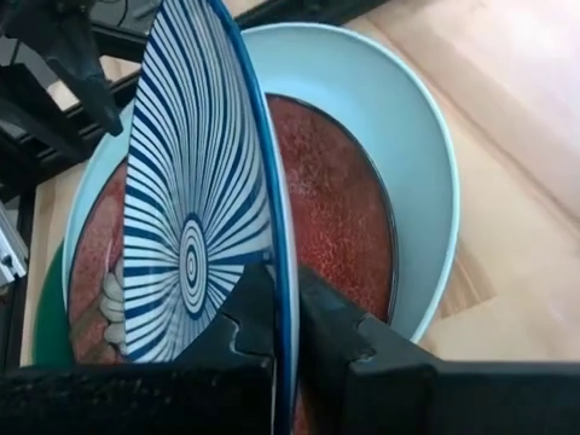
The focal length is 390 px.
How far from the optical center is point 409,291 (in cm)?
18.7

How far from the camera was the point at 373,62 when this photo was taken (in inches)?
9.34

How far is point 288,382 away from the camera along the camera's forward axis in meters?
0.07

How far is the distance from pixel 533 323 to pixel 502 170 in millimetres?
94

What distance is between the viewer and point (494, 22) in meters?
0.32

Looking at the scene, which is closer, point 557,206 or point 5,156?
point 557,206

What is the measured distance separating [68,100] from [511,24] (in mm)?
460

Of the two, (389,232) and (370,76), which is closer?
(389,232)

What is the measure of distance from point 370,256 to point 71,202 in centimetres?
30.4

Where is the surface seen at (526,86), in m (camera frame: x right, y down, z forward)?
(0.159, -0.089, 0.278)

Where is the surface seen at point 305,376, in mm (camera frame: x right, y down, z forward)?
(3, 33, 82)

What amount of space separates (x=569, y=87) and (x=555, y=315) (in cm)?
15.6

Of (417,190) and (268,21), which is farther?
(268,21)

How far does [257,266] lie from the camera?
0.10 m

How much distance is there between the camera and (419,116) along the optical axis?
0.22 meters

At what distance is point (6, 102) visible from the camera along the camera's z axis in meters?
0.20

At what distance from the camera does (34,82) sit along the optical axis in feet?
0.74
